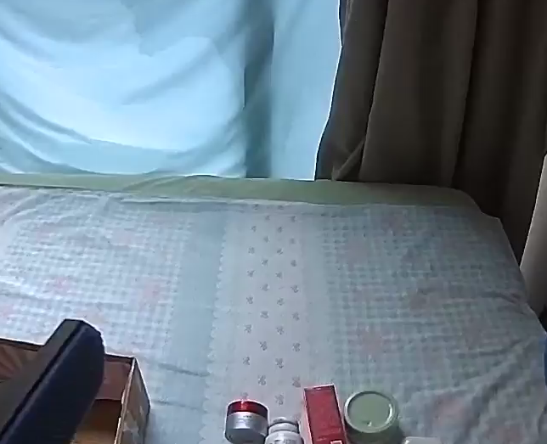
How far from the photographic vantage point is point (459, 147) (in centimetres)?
108.8

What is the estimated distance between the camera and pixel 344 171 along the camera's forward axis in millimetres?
1134

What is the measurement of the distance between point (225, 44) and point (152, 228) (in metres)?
0.481

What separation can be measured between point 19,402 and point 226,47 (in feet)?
3.859

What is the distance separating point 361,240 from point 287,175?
1.543 ft

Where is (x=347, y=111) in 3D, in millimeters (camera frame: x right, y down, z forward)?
(152, -226, 1044)

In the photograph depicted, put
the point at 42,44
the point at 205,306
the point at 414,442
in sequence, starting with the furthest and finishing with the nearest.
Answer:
the point at 42,44 → the point at 205,306 → the point at 414,442

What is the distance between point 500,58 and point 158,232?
0.760 meters

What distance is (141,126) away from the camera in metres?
1.313

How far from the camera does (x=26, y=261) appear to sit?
899mm

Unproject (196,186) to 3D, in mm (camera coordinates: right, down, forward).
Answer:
(-163, -74, 1092)

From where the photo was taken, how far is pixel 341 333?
2.529 ft

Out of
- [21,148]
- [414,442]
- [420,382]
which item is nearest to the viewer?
[414,442]

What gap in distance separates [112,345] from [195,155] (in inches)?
28.13

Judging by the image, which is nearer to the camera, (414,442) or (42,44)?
(414,442)

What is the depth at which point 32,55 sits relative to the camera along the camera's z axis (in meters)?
1.195

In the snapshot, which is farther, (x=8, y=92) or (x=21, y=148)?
(x=21, y=148)

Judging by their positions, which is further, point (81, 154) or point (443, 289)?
point (81, 154)

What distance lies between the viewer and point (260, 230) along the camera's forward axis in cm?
97.2

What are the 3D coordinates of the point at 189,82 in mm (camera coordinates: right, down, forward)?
(-208, -337, 1230)

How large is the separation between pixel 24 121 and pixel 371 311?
1082 mm

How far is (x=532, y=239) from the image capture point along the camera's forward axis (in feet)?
3.554

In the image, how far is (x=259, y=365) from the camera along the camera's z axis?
73.0cm
